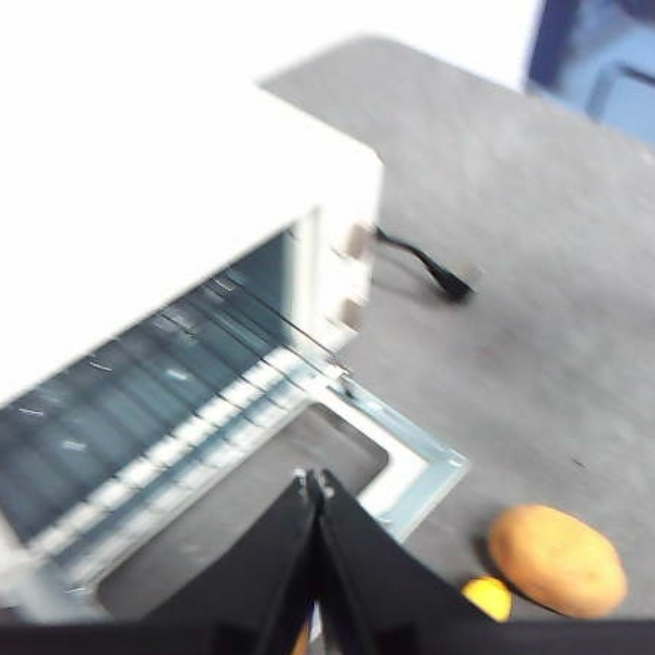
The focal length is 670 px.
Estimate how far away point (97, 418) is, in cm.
53.8
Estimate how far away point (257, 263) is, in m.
0.56
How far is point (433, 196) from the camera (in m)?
0.82
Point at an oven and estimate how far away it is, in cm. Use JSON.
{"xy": [126, 221], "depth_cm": 43.0}
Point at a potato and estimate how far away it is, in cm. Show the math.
Location: (556, 557)
Edge pixels: (536, 604), (578, 519)
Span in the image = sqrt((578 - 536)^2 + (604 - 519)^2) = 95 px
True span ≈ 6.5 cm
Distance = focal length * true span / span in the image = 670 * 6.5 / 95 = 45.8 cm
